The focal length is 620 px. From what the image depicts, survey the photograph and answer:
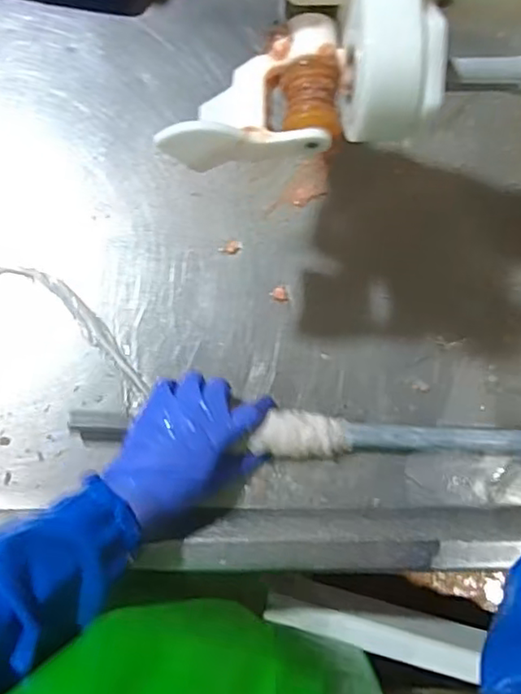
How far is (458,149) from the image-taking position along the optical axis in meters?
0.657

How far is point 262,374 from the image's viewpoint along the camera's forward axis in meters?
0.602

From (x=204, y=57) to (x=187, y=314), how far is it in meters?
0.294

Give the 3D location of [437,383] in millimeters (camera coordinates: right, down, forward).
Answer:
(166, 32, 611)

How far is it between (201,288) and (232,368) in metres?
0.086

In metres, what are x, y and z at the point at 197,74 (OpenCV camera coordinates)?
(-0.069, -0.302, 0.652)

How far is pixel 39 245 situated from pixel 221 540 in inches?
13.27

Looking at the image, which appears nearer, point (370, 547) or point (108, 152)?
point (370, 547)

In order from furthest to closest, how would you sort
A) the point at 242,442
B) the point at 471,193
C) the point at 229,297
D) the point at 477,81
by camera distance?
the point at 471,193, the point at 229,297, the point at 242,442, the point at 477,81

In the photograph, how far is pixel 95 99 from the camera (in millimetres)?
649

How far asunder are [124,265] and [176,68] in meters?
0.234

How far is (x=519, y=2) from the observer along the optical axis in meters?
0.394

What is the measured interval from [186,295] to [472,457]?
0.308 meters

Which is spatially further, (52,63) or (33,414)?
(52,63)

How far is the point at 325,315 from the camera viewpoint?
613 mm

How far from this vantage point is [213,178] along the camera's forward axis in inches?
24.82

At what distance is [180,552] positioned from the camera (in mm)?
545

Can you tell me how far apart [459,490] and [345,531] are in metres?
0.114

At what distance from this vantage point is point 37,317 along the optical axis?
594mm

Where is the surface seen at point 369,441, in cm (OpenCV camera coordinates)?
(9.5, 8.2, 57.5)

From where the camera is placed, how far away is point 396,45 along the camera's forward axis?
33.9cm

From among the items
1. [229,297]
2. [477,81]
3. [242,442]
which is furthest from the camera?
[229,297]

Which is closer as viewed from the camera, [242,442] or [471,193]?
[242,442]
